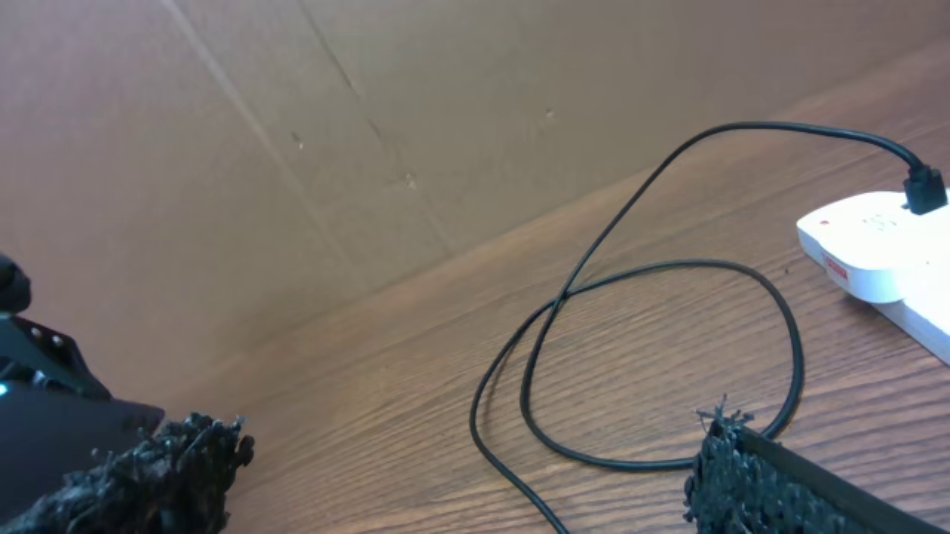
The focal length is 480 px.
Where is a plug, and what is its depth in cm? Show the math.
Position in the image: (925, 190)
Endpoints: (918, 168), (930, 209)
Size in pixels = √((930 − 918)² + (209 − 168)²) = 43 px
Real size ≈ 2.2 cm
Depth = focal length × real size ÷ size in pixels = 480 × 2.2 ÷ 43 = 24.6 cm
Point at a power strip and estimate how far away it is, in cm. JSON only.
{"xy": [879, 246], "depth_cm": 25.0}
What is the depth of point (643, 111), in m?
0.562
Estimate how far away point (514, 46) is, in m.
0.542
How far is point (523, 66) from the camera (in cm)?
55.0
